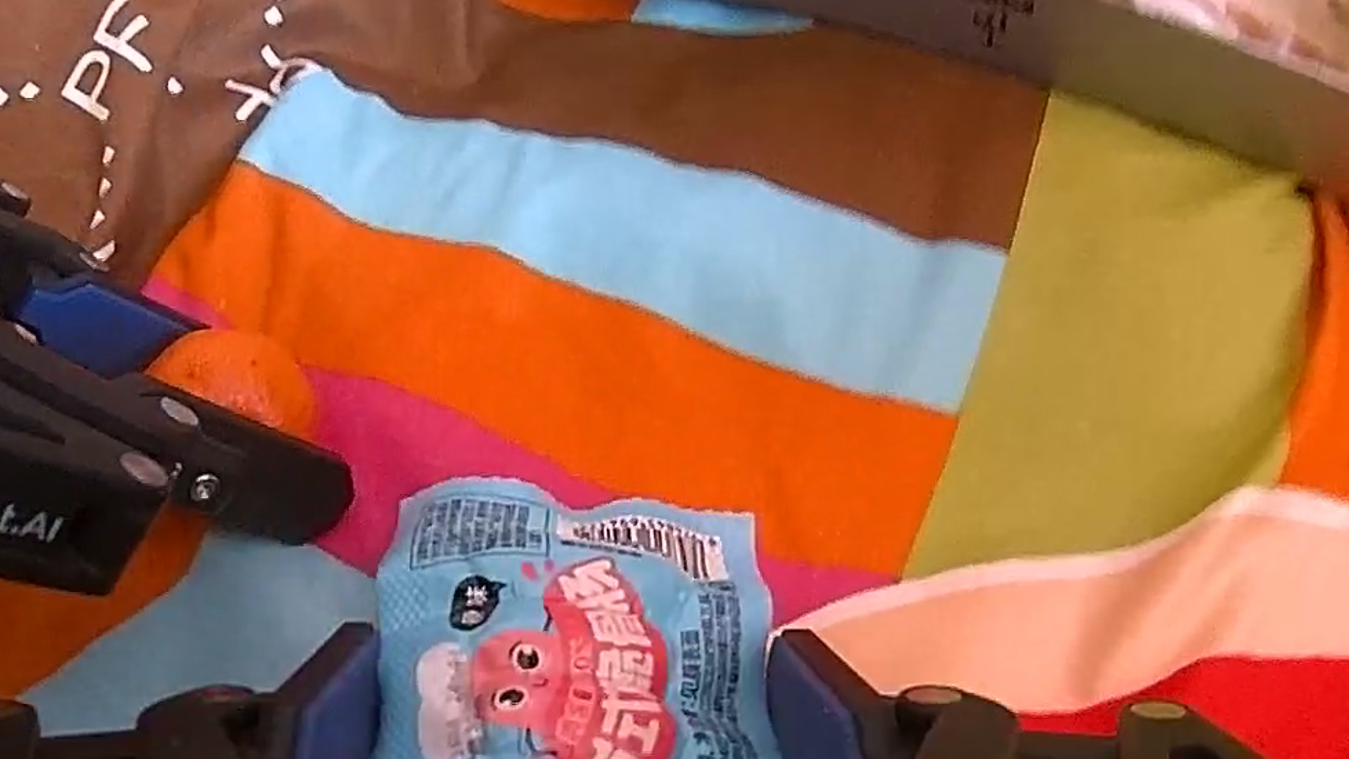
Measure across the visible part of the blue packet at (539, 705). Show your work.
Actual size ≈ 4.9 cm
Edge pixels: (382, 703), (765, 708)
Size in pixels = √((765 - 382)² + (708 - 703)²) = 383 px
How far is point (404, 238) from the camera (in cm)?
23.7
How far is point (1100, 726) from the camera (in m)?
0.160
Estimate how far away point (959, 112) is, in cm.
24.1
